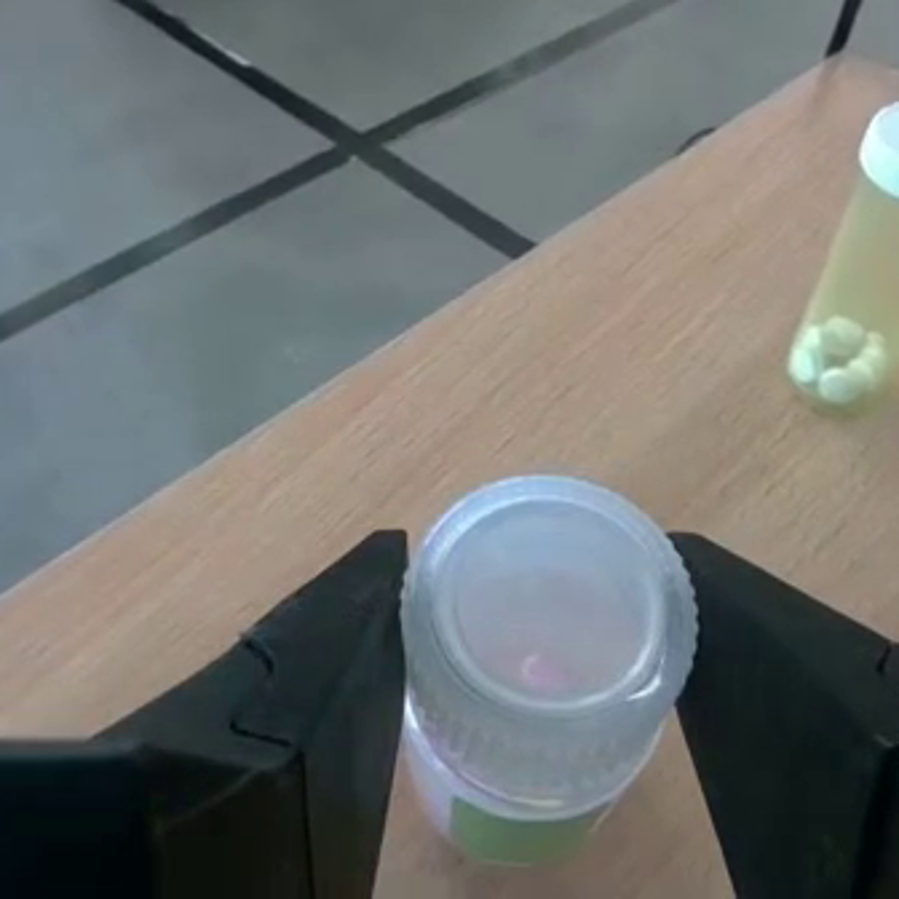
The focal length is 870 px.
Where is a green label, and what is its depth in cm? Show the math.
Location: (498, 841)
Opposite edges: (449, 829), (588, 836)
Span in the image = sqrt((588 - 449)^2 + (836 - 829)^2) = 139 px
Actual span: about 2.0 cm
Depth = focal length * actual span / span in the image = 870 * 2.0 / 139 = 12.5 cm
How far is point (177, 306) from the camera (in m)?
1.62
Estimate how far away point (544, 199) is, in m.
1.84
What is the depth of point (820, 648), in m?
0.07
